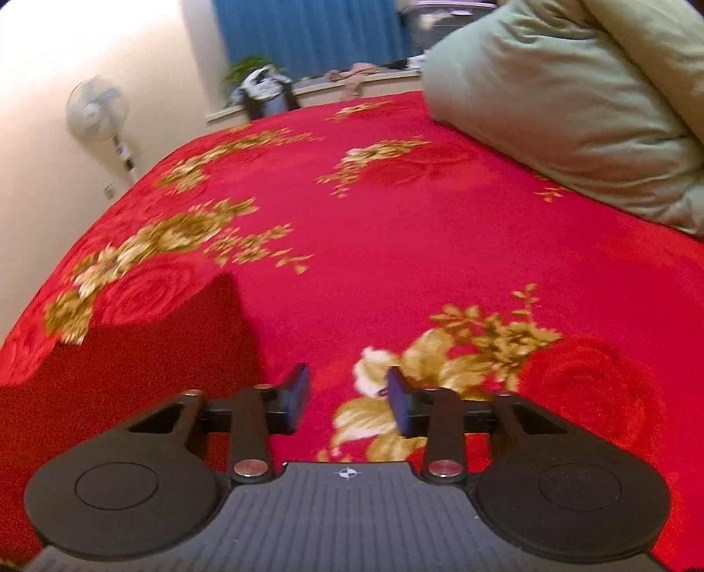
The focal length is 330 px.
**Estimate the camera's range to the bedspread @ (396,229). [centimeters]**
roughly 44.9 centimeters

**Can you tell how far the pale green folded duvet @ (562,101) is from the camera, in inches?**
roughly 15.1 inches

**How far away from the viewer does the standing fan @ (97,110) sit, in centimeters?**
roughly 127.3 centimeters

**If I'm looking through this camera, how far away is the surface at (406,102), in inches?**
roughly 43.7 inches

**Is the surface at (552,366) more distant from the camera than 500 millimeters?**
nope

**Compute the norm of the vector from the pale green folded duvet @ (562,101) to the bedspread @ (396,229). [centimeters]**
roughly 36.8 centimeters

